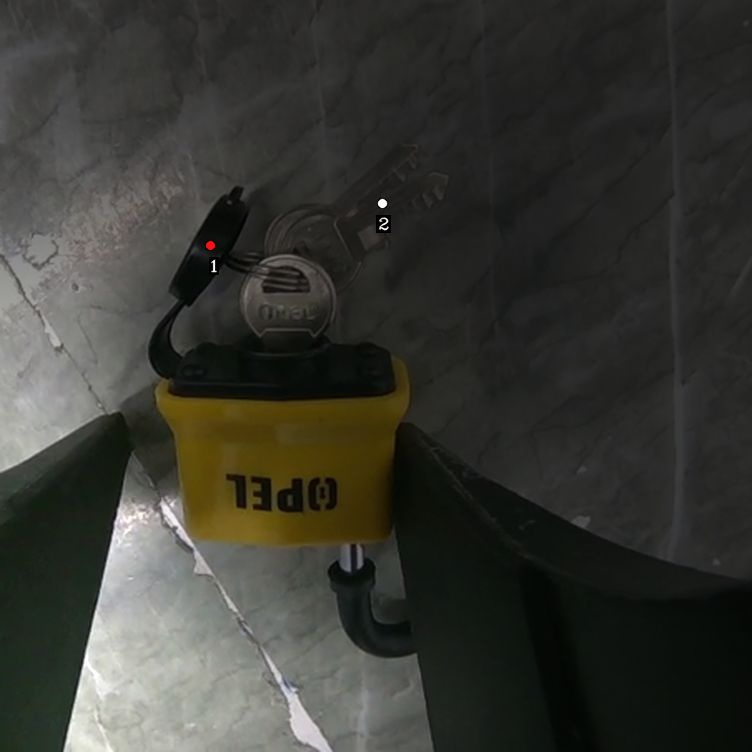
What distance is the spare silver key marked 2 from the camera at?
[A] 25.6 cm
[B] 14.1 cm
B
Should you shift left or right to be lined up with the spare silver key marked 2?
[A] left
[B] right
B
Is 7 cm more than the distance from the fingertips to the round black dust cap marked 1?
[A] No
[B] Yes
B
